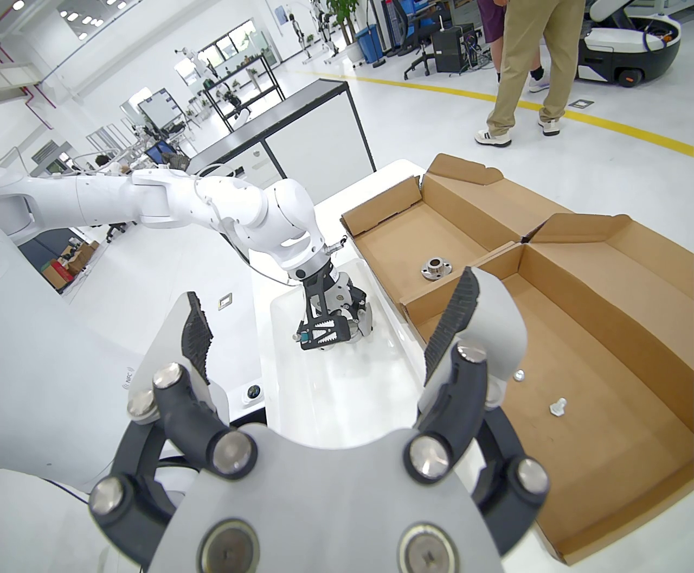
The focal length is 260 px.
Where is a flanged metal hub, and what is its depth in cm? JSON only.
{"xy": [435, 268], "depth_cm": 48.9}
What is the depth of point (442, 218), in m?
0.592
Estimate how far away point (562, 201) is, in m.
1.284
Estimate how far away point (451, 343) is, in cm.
8.2
